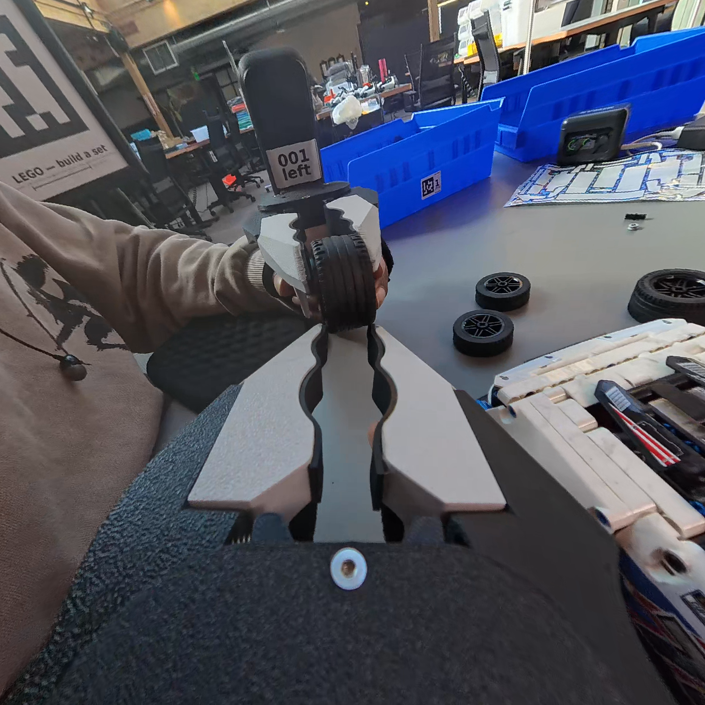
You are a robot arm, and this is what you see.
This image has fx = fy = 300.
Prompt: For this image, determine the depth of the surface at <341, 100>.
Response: Estimated at 115.2 in.

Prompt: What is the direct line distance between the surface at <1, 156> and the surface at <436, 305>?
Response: About 28.3 in.

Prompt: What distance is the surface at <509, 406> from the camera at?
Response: Its depth is about 5.6 in.

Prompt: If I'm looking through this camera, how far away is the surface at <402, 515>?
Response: The camera is 2.9 in from the surface at <402, 515>.

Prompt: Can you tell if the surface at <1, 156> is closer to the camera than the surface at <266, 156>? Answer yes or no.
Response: no

